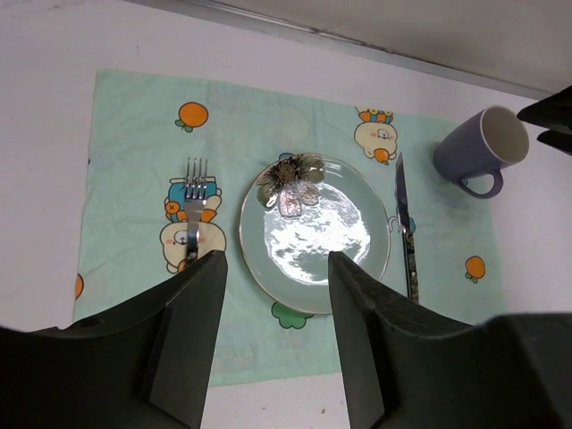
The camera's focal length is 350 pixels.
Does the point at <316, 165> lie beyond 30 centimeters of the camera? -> Yes
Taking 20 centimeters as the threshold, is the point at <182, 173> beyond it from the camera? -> Yes
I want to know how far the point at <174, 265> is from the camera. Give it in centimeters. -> 38.0 centimeters
